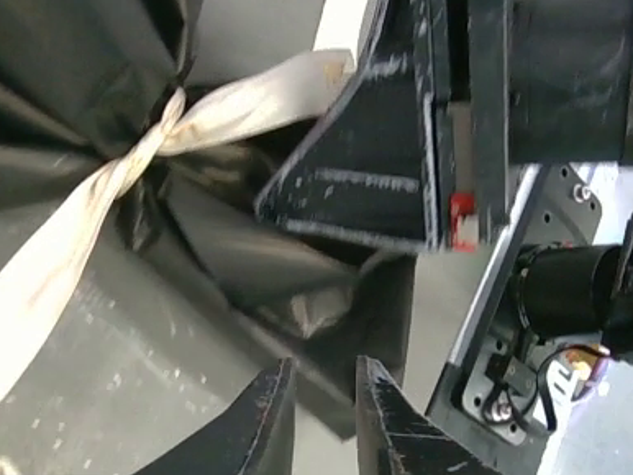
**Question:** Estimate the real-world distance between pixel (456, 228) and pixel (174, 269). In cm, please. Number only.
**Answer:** 12.5

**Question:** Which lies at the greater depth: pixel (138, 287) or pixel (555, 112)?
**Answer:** pixel (138, 287)

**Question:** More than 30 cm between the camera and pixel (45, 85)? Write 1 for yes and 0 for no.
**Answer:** 0

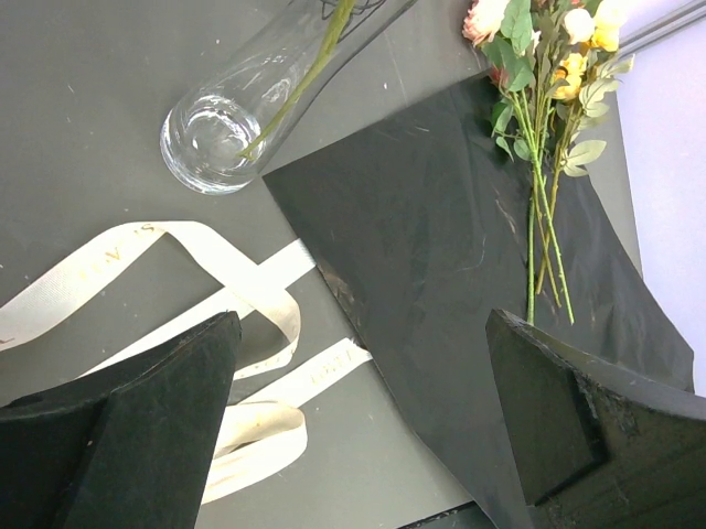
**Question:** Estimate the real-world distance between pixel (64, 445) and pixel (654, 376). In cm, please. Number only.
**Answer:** 76.5

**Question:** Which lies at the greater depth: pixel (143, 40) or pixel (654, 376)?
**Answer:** pixel (654, 376)

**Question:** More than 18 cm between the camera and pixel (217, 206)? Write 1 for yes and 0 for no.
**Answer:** 1

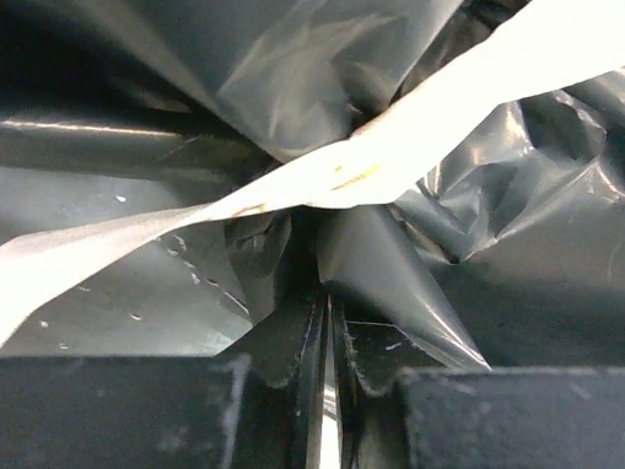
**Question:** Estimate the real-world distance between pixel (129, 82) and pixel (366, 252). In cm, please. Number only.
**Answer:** 6.1

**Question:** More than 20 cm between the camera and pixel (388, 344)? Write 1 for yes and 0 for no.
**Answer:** 0

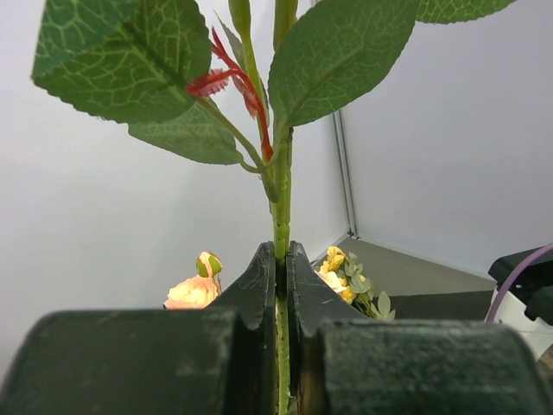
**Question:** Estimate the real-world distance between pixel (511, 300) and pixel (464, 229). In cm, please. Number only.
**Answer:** 60.1

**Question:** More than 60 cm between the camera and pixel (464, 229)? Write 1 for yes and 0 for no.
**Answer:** 1

